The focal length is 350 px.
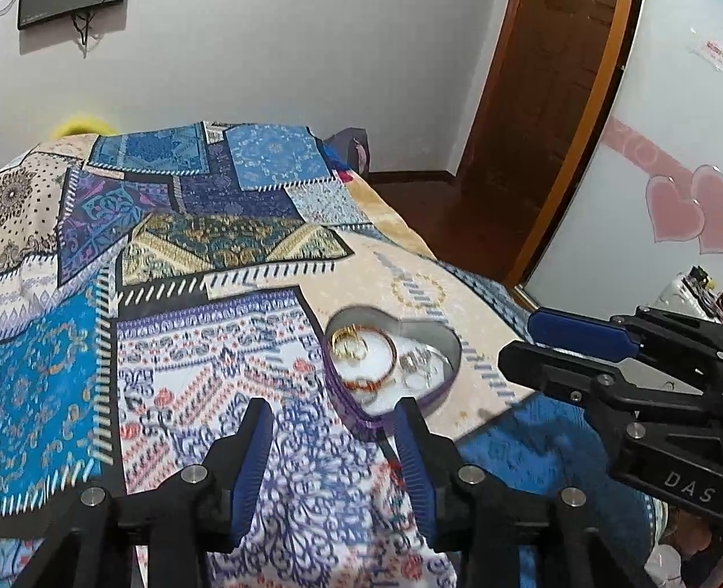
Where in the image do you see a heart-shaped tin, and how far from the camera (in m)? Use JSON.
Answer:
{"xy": [452, 351], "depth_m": 0.246}

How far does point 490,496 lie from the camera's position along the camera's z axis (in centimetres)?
6.8

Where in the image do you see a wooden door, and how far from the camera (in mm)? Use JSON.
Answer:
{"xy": [551, 93], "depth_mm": 1408}

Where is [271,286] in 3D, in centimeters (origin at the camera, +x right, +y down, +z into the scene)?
(-8.1, -0.7, 31.0)

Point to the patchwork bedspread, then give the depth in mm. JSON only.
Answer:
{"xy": [196, 351], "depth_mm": 248}

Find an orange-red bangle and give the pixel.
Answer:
[375, 385]

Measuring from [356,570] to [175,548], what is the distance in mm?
149

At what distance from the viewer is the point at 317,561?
0.150 m

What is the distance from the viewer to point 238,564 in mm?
131

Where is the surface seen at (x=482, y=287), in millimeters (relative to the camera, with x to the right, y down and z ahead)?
(133, -9, 370)

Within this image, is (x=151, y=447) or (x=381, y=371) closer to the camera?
(x=151, y=447)

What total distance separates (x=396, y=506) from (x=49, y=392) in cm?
25.5

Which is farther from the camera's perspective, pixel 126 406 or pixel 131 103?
pixel 131 103

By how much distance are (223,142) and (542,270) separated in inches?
44.62

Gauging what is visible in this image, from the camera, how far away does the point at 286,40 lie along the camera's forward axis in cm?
113.0

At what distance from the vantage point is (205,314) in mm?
272

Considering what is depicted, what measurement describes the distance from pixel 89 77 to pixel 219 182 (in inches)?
35.18

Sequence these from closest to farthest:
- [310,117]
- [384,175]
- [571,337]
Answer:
[571,337] < [310,117] < [384,175]

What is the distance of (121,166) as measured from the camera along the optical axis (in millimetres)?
521

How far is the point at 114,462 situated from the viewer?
15.0 centimetres

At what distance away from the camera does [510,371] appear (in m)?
0.136
